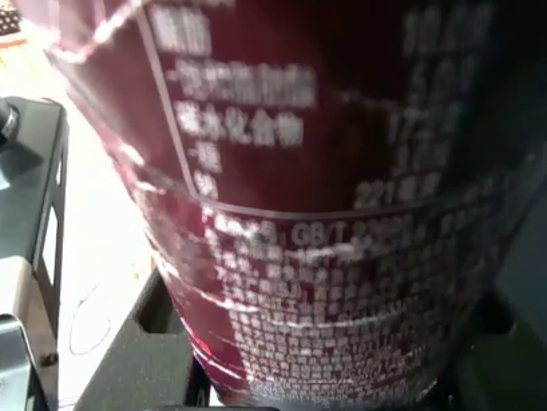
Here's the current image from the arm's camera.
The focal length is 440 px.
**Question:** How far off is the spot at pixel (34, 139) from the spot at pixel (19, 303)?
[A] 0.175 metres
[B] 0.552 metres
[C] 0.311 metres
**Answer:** A

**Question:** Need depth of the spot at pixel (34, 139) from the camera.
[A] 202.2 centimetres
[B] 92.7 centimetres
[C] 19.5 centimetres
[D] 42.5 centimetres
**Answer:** D

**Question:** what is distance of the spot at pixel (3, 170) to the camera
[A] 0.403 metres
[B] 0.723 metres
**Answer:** A

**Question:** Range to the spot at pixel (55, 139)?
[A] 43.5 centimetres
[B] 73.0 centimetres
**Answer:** A

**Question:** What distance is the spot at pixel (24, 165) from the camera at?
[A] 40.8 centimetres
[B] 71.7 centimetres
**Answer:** A

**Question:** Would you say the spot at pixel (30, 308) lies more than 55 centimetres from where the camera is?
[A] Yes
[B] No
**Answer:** B

